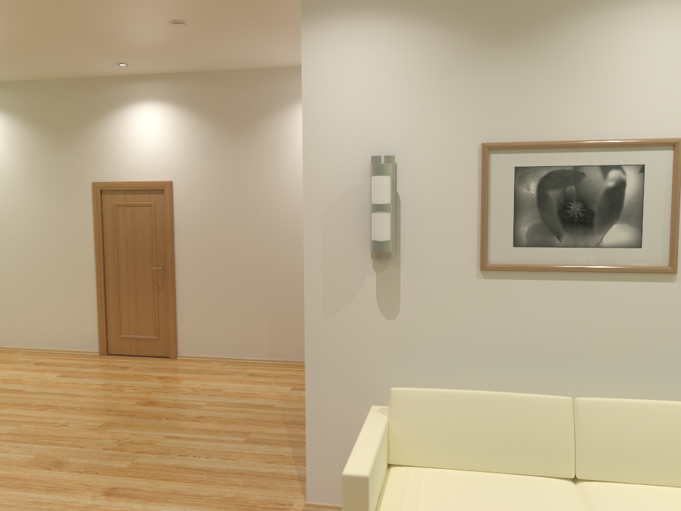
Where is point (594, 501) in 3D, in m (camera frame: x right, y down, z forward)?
(1.15, 1.11, 2.78)

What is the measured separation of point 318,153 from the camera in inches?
138

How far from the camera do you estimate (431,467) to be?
3118mm

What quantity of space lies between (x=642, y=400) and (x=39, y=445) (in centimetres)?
424

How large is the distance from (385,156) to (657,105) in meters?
1.42

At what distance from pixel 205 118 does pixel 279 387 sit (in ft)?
10.3

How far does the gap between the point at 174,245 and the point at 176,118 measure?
57.6 inches

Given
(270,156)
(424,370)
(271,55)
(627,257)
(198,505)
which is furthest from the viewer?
(270,156)

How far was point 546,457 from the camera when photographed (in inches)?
118

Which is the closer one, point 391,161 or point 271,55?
point 391,161

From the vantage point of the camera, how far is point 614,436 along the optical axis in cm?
296

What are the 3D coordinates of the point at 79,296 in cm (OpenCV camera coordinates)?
(-321, 50, 749)

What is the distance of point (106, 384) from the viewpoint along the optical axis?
630 cm

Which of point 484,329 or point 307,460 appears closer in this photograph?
point 484,329

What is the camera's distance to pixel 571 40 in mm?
3201

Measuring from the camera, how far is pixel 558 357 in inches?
132

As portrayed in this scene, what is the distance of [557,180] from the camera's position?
3271mm

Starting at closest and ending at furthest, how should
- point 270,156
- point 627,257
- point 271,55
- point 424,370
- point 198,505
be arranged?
point 627,257 → point 424,370 → point 198,505 → point 271,55 → point 270,156

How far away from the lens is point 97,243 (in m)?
7.36

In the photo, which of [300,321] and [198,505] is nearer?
[198,505]

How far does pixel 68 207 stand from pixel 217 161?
2.00 meters

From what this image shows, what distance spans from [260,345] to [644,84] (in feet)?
16.5

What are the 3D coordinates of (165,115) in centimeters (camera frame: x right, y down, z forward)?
(-202, -162, 707)
